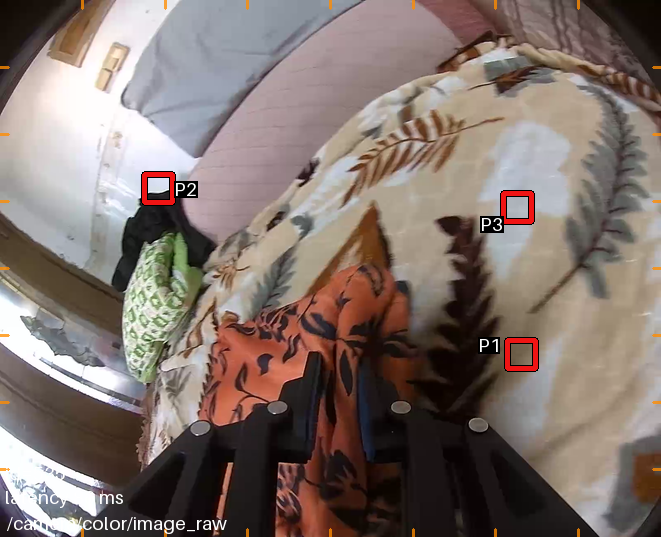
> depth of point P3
13.1 cm from the camera.
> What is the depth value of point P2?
That's 68.7 cm.
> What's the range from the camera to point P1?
Depth: 10.5 cm.
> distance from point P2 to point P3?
My estimate is 97.9 cm.
